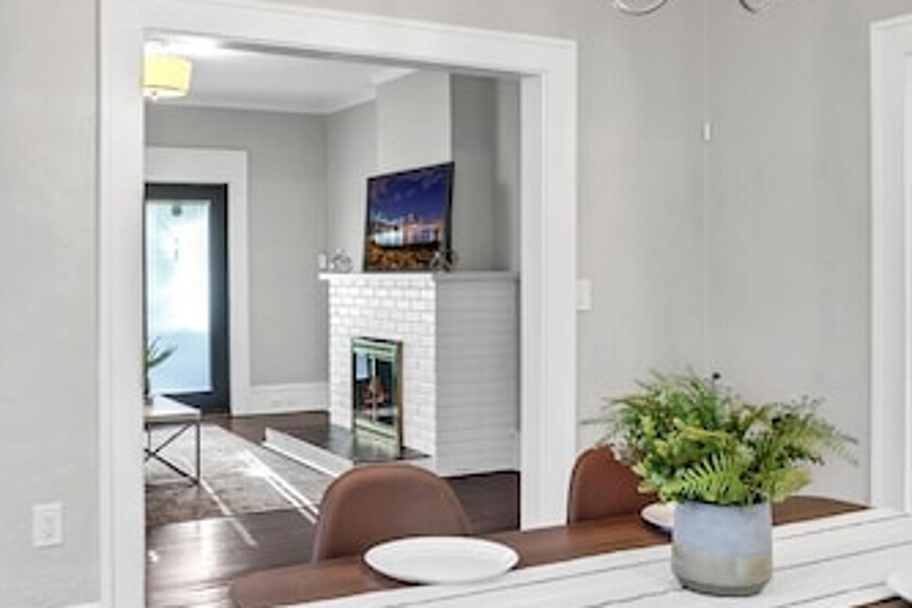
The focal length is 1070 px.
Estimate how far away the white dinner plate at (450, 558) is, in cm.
192.6
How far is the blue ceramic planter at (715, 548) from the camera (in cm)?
173.9
